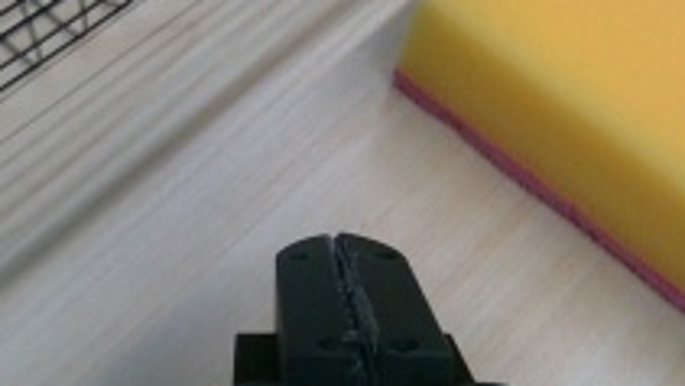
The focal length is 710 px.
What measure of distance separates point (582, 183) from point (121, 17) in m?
0.11

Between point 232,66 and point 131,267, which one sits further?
point 232,66

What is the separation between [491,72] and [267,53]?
5.3cm

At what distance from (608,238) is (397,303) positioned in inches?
3.42

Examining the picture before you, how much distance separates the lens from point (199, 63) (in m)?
0.17

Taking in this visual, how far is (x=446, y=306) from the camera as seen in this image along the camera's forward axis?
0.15 meters

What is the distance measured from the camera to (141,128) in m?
0.16

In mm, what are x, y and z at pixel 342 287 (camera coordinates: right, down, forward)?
(0, 13, 93)

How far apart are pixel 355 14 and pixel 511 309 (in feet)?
0.27

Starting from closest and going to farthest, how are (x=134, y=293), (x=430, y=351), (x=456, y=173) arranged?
1. (x=430, y=351)
2. (x=134, y=293)
3. (x=456, y=173)

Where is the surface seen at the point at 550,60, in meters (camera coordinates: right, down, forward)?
(0.041, -0.026, 0.146)

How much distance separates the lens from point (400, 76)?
0.553ft

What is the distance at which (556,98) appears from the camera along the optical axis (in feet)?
0.48

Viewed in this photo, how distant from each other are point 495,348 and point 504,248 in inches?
0.91

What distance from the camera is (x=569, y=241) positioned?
0.16 metres

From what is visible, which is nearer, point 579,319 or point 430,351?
point 430,351

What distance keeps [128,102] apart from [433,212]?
0.07 m

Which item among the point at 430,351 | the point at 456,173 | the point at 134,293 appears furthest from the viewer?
the point at 456,173

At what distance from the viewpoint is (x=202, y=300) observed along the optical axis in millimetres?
140

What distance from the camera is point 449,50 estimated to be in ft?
0.51

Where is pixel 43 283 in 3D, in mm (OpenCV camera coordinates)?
(-60, 18, 136)

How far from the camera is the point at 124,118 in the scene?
15.6 centimetres

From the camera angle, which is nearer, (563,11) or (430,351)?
(430,351)
